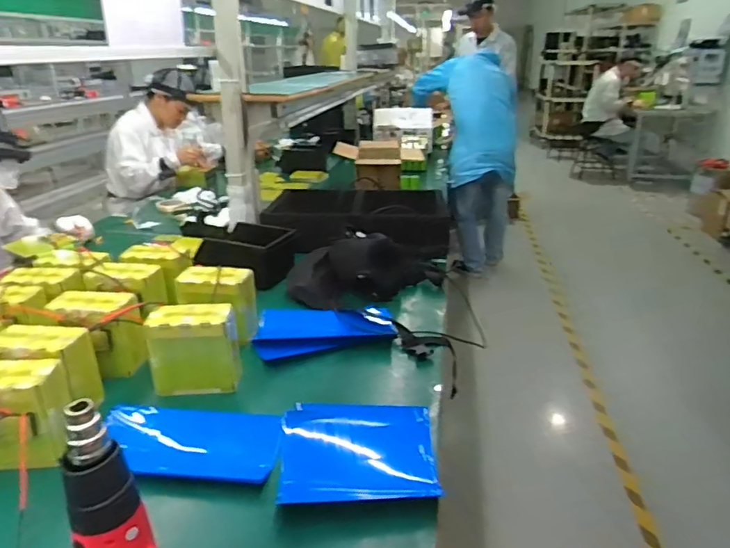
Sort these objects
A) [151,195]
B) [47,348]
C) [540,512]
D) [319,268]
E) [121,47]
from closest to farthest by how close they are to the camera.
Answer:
1. [47,348]
2. [121,47]
3. [319,268]
4. [540,512]
5. [151,195]

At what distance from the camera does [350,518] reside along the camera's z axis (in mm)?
690

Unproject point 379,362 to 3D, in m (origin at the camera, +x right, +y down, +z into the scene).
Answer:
(0.031, 0.181, 1.076)

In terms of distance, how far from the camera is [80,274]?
3.540 ft

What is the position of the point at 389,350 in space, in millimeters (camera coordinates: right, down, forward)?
(51, 159, 1091)

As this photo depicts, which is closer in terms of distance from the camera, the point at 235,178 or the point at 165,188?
the point at 235,178

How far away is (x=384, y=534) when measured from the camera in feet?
2.205

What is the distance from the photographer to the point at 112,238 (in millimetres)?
1743

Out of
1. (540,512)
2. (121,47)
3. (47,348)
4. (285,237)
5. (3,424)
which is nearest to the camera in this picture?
(3,424)

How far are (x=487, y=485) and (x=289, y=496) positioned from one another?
50.04 inches

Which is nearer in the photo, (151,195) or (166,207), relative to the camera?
(166,207)

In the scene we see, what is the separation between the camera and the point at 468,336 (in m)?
1.393

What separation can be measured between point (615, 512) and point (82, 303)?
1.534 meters

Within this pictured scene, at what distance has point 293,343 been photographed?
1.092m

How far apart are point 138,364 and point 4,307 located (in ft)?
0.863

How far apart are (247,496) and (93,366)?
1.164 ft

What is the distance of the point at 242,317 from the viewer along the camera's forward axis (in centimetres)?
103.6

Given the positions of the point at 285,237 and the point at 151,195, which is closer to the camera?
the point at 285,237

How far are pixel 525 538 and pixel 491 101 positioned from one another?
6.628 ft

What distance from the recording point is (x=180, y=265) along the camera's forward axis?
1179 millimetres

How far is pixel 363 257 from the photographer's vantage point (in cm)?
127.2

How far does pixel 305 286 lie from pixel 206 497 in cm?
61.8

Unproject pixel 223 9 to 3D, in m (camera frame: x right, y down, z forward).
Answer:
(-0.358, -0.670, 1.335)
